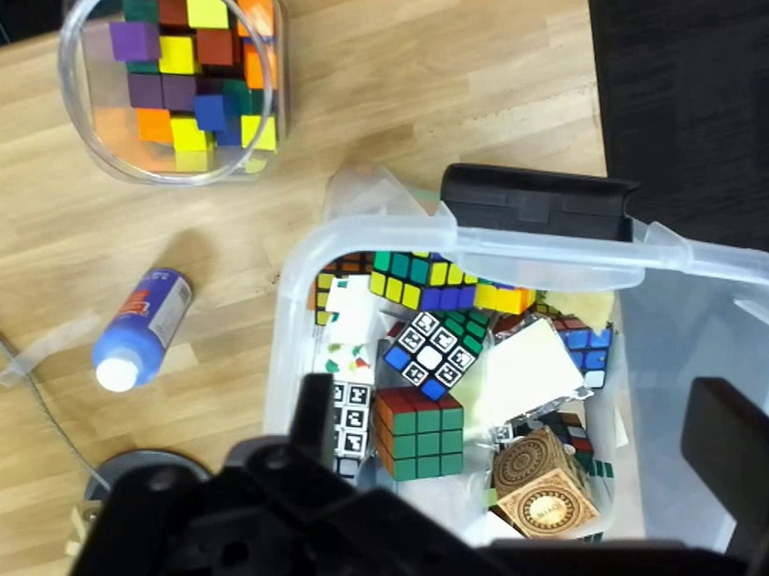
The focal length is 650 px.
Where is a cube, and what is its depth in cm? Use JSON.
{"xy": [415, 424], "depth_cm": 48.2}
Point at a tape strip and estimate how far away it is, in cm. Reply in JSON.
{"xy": [74, 328], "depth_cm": 63.2}
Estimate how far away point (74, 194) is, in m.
0.576
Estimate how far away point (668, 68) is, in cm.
131.1
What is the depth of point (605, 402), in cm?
53.8
